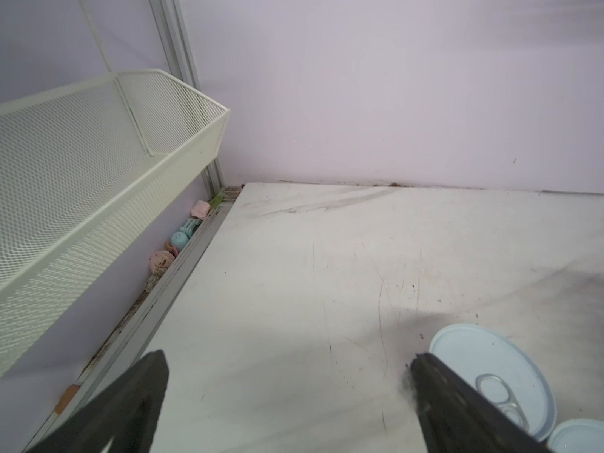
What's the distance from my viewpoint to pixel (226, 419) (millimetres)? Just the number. 227
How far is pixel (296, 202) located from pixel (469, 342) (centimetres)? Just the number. 32.4
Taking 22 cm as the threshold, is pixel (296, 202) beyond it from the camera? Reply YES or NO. YES
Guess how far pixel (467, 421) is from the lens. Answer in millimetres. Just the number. 70
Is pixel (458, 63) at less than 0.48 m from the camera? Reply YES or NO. YES
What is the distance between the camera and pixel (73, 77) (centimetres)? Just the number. 26.9
